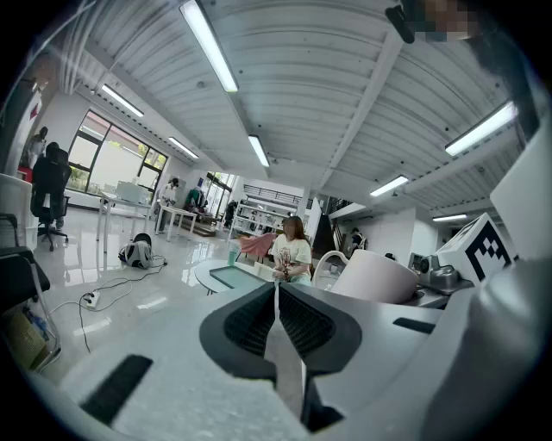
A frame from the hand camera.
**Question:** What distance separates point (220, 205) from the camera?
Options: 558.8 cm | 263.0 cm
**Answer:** 558.8 cm

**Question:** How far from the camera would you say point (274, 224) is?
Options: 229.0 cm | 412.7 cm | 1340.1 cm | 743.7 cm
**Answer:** 412.7 cm

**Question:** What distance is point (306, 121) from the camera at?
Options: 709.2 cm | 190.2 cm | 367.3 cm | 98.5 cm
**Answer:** 190.2 cm

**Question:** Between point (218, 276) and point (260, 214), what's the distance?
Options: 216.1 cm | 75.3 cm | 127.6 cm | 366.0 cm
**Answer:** 366.0 cm

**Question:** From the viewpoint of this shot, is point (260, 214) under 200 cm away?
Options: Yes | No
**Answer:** No

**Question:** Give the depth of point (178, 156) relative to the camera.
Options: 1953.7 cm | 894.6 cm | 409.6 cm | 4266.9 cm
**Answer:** 409.6 cm

